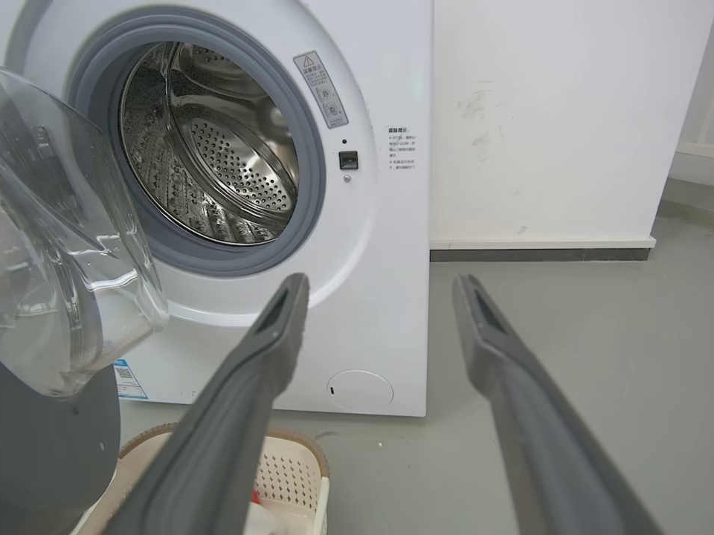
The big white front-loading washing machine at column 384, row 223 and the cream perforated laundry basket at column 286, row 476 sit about 390 mm from each other.
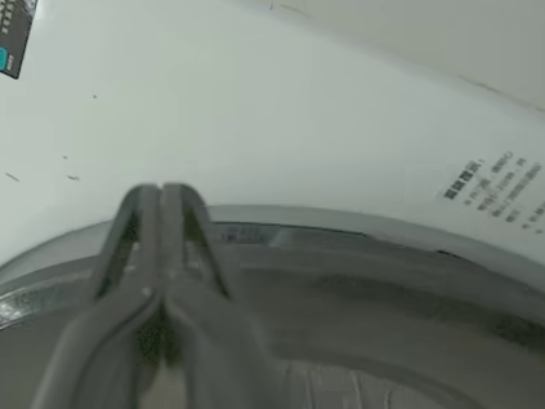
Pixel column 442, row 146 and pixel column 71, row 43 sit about 150 mm from each other.
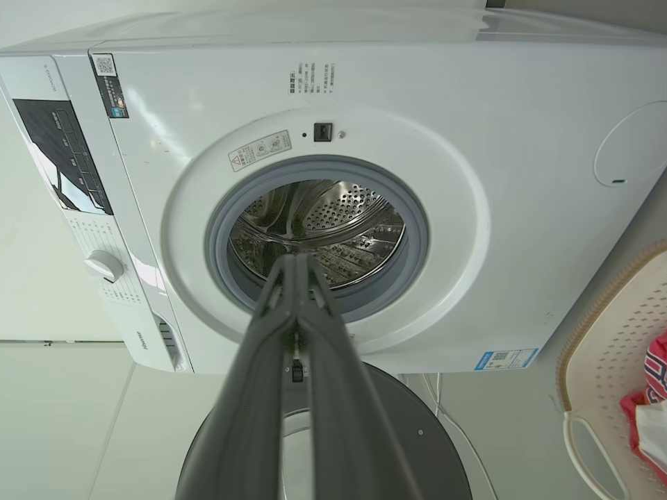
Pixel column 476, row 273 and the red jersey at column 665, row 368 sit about 240 mm from each other.
